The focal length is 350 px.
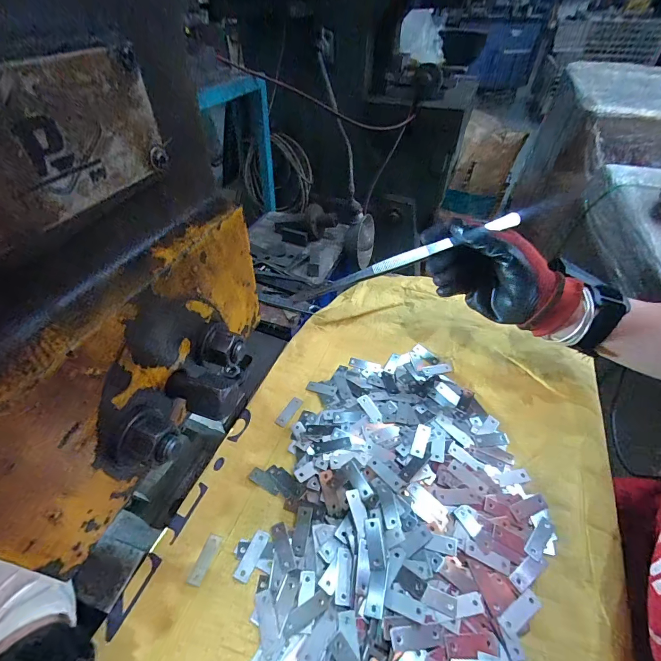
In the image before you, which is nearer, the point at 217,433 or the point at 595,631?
the point at 595,631

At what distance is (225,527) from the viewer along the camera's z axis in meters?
0.292

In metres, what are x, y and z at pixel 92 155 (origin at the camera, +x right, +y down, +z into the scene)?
(-0.079, -0.058, 0.116)

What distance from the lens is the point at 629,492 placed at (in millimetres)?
392

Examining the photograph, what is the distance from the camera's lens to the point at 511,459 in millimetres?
329

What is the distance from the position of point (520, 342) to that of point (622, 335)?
10.4 cm

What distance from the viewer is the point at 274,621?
9.72 inches

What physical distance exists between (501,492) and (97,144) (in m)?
0.354

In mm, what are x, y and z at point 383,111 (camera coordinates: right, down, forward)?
(148, -616, 980)

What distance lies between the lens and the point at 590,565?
10.38 inches

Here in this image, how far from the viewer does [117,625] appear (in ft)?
0.780

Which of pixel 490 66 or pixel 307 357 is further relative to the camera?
pixel 490 66

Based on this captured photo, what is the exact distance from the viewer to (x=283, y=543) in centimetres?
28.0

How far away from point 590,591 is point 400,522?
0.457 feet

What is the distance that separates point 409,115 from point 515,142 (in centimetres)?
66.1

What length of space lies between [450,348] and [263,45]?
3.532 ft

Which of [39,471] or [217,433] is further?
[217,433]

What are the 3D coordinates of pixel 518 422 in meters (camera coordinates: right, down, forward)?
(0.191, 0.093, 0.354)

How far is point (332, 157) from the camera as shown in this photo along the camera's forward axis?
112.5 cm

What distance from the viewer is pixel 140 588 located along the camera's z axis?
0.253 m

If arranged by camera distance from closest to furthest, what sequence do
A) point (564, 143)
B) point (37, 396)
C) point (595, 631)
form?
point (37, 396) < point (595, 631) < point (564, 143)

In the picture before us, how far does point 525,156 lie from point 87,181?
1679 mm

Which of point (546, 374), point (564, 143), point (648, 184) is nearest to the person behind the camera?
point (546, 374)
